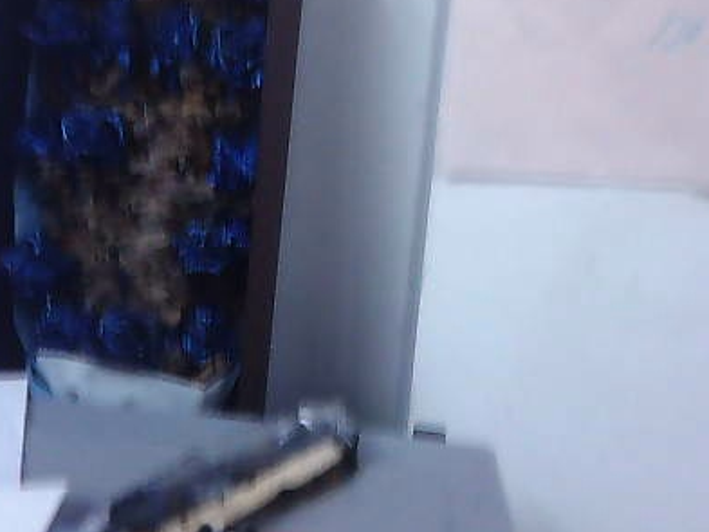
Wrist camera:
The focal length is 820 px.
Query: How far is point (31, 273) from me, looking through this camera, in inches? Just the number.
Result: 23.2
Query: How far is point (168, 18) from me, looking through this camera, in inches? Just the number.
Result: 23.5
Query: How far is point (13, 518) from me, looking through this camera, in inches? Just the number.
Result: 12.2
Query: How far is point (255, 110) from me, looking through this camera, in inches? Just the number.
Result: 23.6
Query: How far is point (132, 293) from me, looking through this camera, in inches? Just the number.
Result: 23.3
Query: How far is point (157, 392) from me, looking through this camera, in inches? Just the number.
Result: 22.6
